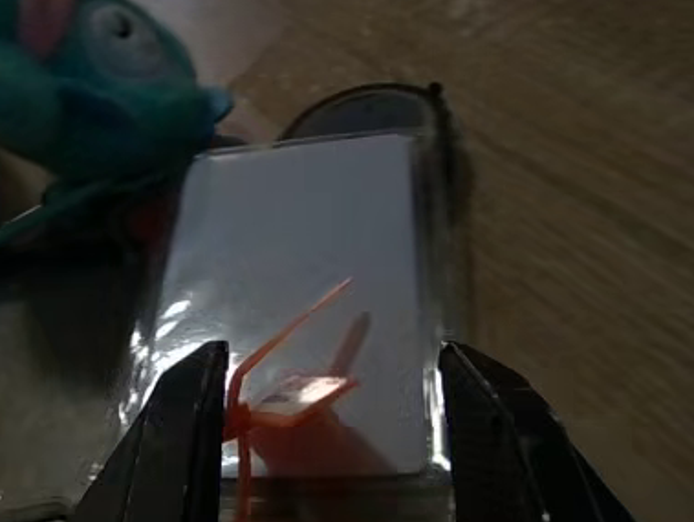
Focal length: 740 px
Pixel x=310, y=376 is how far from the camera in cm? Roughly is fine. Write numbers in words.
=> fourteen centimetres
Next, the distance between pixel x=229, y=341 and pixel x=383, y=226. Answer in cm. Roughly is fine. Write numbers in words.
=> four centimetres
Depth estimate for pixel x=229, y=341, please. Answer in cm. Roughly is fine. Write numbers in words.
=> fifteen centimetres
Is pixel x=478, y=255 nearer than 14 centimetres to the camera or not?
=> no
